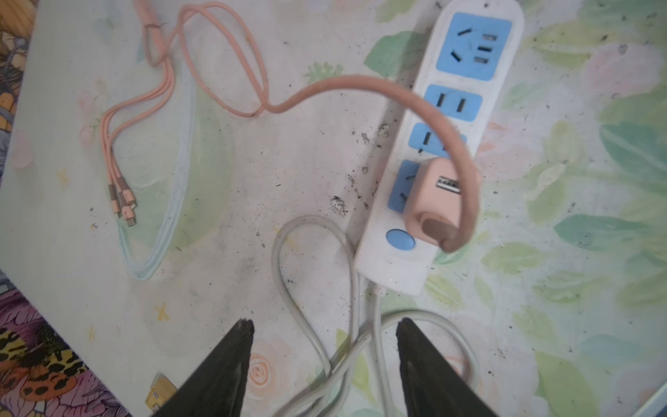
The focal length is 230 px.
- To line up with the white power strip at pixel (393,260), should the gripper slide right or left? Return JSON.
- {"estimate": "right"}
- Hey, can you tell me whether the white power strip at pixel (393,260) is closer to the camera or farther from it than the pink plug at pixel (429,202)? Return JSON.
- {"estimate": "farther"}
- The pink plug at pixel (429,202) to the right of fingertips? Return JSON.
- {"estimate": true}
